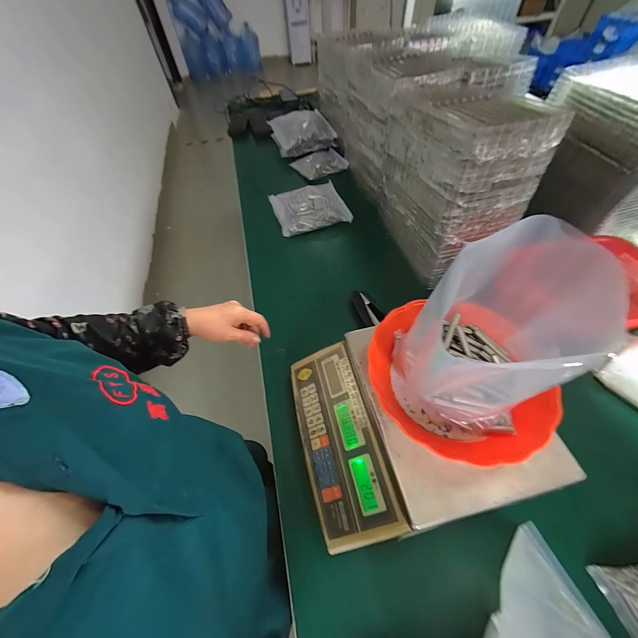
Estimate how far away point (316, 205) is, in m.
0.75
